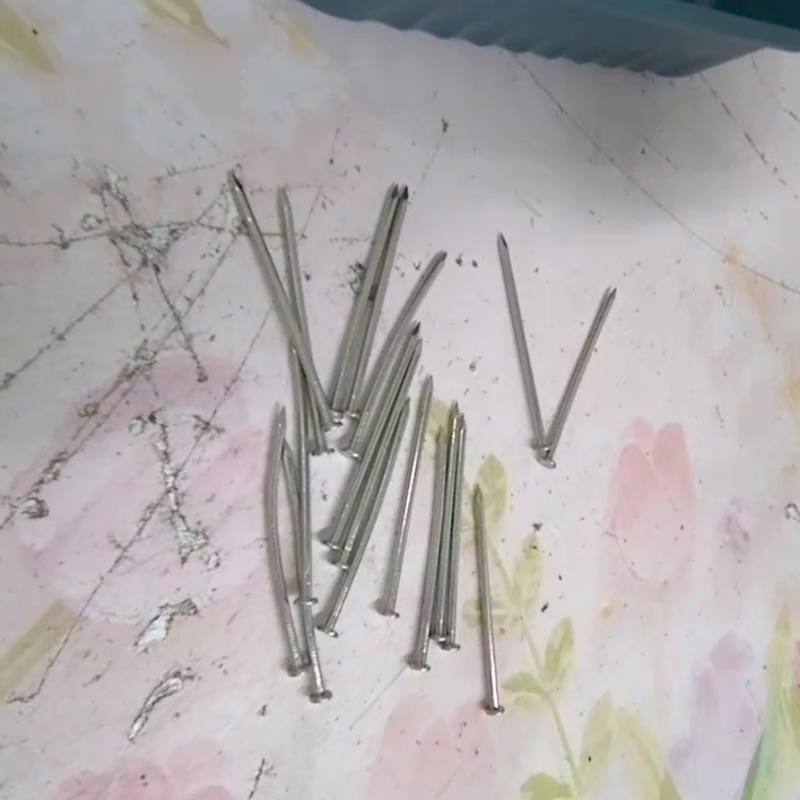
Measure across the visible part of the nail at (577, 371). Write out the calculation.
Real size ≈ 7.4 cm
Edges: (543, 465), (608, 288)
Apparent size = √((608 − 543)² + (465 − 288)²) = 189 px
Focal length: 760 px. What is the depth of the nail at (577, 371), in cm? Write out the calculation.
Depth = focal length × real size / apparent size = 760 × 7.4 / 189 = 29.8 cm
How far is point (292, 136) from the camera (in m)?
0.230
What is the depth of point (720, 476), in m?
0.348
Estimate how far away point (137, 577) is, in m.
0.204
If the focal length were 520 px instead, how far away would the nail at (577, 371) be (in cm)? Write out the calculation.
Depth = focal length × real size / apparent size = 520 × 7.4 / 189 = 20.4 cm
